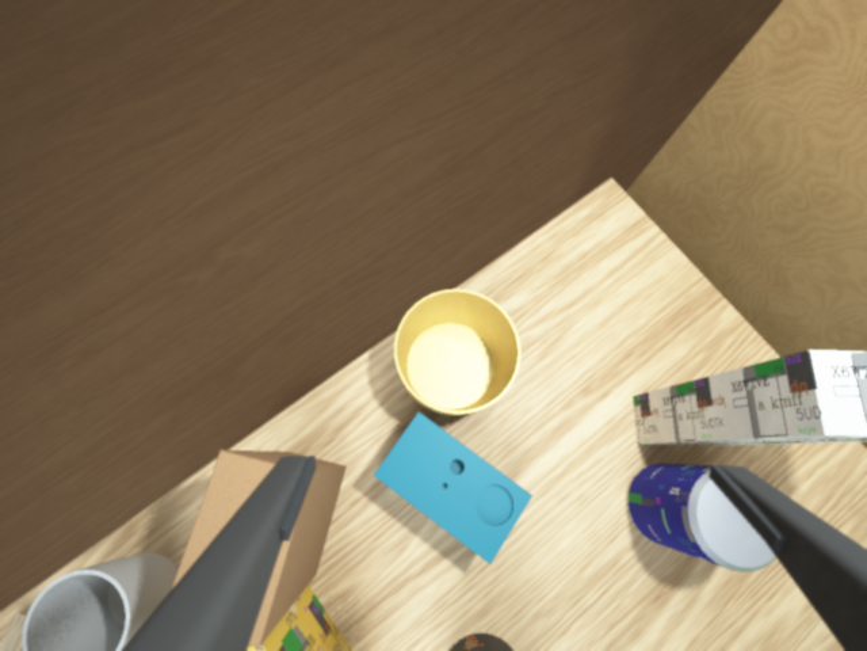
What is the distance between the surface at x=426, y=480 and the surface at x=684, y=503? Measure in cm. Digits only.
20.0
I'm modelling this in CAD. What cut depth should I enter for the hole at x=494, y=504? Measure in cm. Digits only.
0.4
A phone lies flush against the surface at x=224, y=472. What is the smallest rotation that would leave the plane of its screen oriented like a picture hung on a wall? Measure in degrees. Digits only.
90
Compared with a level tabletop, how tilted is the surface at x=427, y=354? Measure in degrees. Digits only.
0
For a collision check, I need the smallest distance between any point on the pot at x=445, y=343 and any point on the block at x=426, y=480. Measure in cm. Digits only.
0.7
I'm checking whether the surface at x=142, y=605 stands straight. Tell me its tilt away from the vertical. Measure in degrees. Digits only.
1
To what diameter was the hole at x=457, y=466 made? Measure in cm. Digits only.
1.3
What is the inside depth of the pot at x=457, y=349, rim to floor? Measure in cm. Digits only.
7.5
